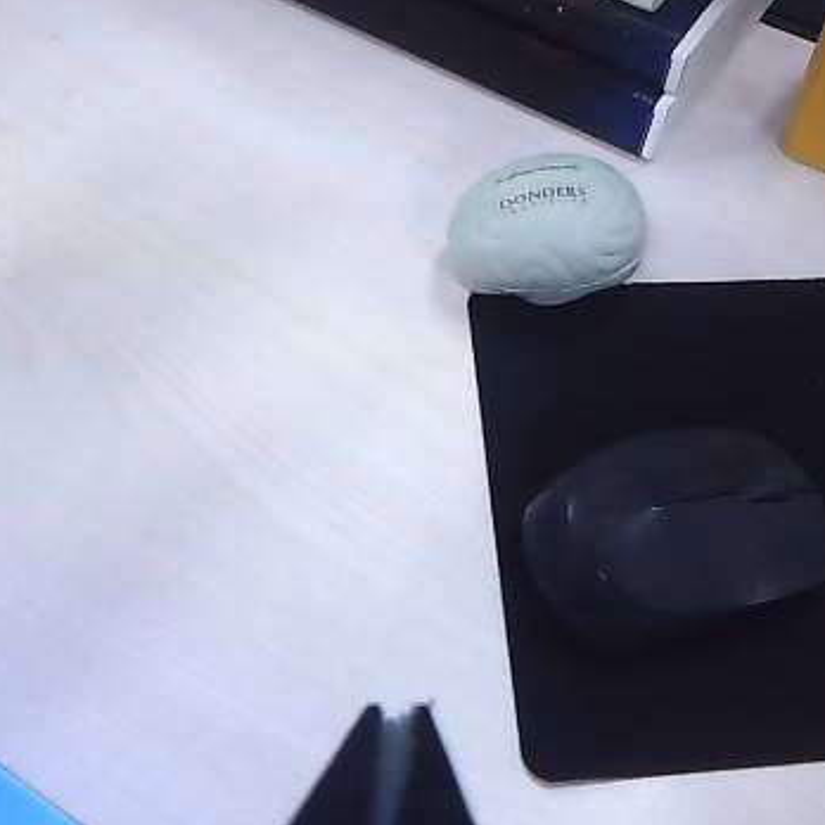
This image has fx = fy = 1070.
Query: Is the black mouse near (674, 532) small enough across to fit a 4 in opening?
A) Yes B) No
Result: A) Yes
Query: Check the length of the black mouse near (674, 532).
A) 10.2 in B) 6.2 in C) 3.8 in
Result: C) 3.8 in
